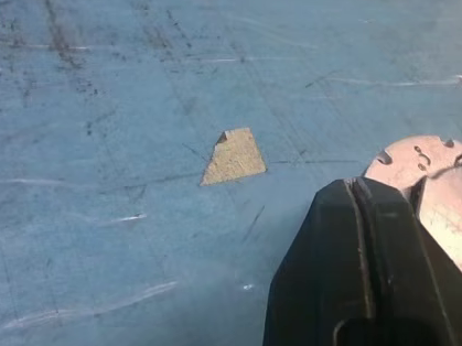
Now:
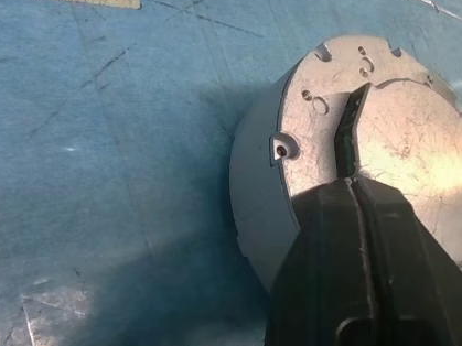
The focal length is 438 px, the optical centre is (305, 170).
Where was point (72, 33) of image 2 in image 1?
[229, 203]
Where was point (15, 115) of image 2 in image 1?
[210, 271]
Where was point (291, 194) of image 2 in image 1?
hidden
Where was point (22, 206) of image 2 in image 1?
[228, 335]
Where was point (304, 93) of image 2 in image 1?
hidden
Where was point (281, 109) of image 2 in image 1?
hidden
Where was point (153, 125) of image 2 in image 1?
hidden
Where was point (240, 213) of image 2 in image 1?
hidden
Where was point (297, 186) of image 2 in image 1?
hidden
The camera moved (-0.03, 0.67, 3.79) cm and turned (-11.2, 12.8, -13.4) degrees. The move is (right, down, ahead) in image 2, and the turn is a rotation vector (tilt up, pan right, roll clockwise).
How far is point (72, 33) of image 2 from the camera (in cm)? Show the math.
In image 1: (229, 203)
Lens distortion: small
Without the rotation = (229, 203) rotated by (11.2, -12.8, 13.4) degrees = (126, 85)
Disparity in x = 126 - 72 = 54 px
Pixels from centre = 126 - 305 = -179 px
Depth = (focal length * move right - pixels from centre * move ahead) / disparity = (438 * (-0.03) - (-179) * 3.79) / 54 = (-13.14 - (-678.41)) / 54 = 665.27 / 54 = 12.3 cm
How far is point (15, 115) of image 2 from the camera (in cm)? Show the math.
In image 1: (210, 271)
Lens distortion: small
Without the rotation = (210, 271) rotated by (11.2, -12.8, 13.4) degrees = (92, 151)
Disparity in x = 92 - 15 = 77 px
Pixels from centre = 92 - 305 = -213 px
Depth = (focal length * move right - pixels from centre * move ahead) / disparity = (438 * (-0.03) - (-213) * 3.79) / 77 = (-13.14 - (-807.27)) / 77 = 794.13 / 77 = 10.3 cm
